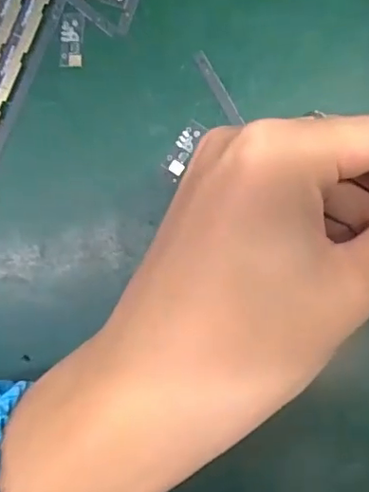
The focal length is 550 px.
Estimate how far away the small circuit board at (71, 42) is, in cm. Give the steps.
Endpoints: (73, 10), (70, 68)
Real size ≈ 2.7 cm
Apparent size = √((73 − 70)² + (68 − 10)²) = 58 px
Depth = focal length × real size / apparent size = 550 × 2.7 / 58 = 25.6 cm
